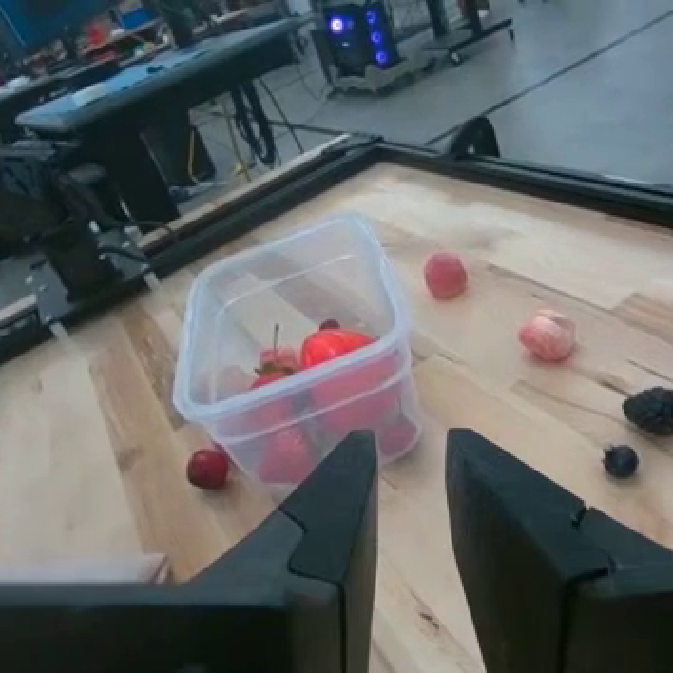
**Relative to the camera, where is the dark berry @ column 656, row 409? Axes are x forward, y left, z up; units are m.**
(0.290, -0.144, -0.031)

